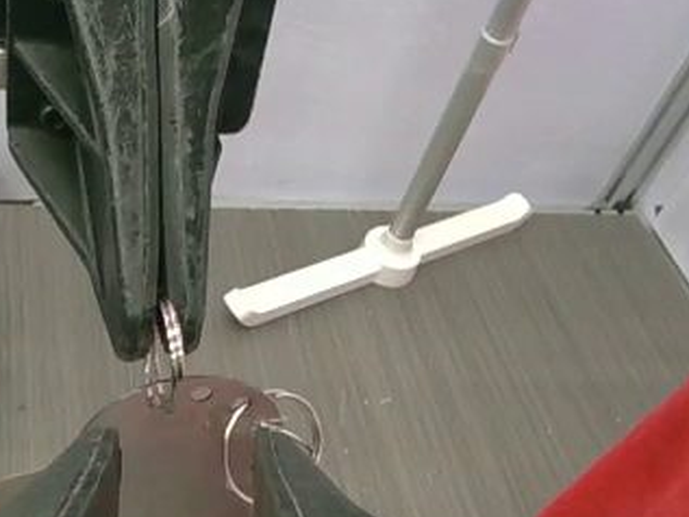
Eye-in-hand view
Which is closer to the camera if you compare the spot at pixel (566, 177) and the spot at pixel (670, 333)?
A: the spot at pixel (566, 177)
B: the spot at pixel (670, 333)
B
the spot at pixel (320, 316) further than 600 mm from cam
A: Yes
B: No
A
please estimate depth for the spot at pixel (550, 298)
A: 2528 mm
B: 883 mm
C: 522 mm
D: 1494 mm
B
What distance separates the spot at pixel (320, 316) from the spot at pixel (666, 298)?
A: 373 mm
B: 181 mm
A
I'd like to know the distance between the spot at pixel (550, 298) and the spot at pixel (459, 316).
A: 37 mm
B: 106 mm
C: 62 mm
B
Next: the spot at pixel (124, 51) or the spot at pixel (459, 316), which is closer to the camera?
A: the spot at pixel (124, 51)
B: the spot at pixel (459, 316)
A
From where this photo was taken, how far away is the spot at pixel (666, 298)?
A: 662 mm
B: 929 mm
B
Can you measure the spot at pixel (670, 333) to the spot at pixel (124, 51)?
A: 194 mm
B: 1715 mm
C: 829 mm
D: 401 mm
C
